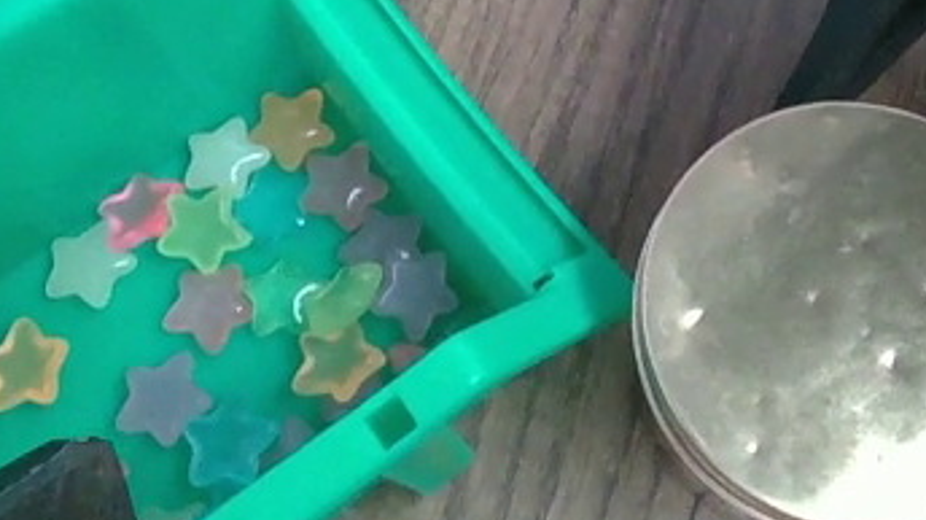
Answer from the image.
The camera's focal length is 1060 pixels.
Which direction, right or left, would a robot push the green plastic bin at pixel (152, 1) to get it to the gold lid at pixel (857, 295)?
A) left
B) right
B)
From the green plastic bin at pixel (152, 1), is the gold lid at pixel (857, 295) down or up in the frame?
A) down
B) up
A)
